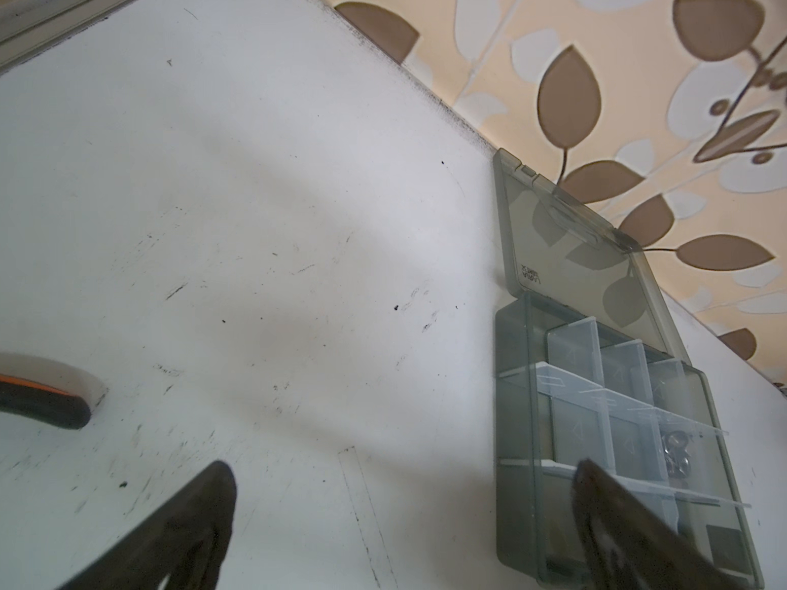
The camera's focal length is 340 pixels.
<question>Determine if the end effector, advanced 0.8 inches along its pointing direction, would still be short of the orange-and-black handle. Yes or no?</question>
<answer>Yes.</answer>
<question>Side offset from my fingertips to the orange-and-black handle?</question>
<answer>6.4 inches to the left.</answer>
